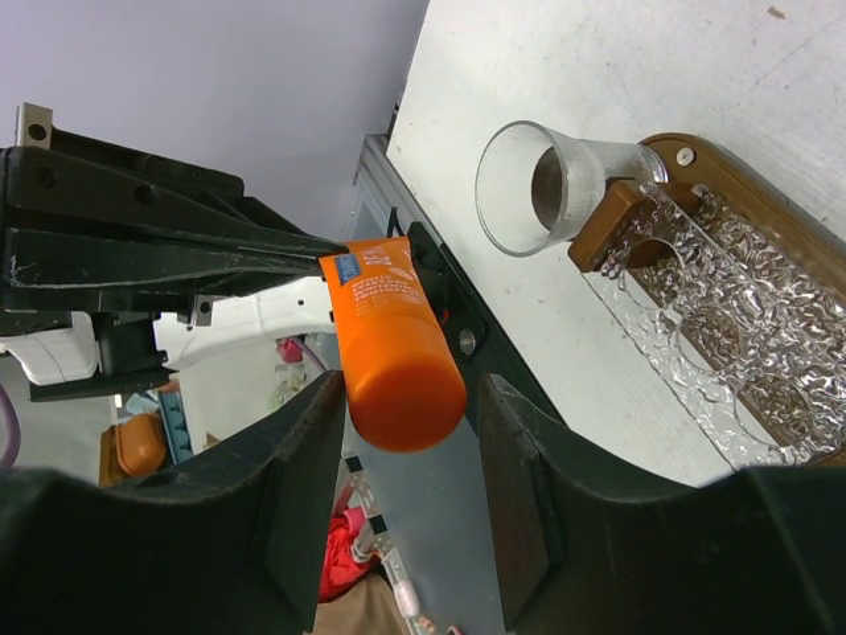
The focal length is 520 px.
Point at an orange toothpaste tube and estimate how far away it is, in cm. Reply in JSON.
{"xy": [406, 393], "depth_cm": 12.2}
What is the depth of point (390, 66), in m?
0.729
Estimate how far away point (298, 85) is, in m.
0.694
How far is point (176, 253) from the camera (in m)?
0.207
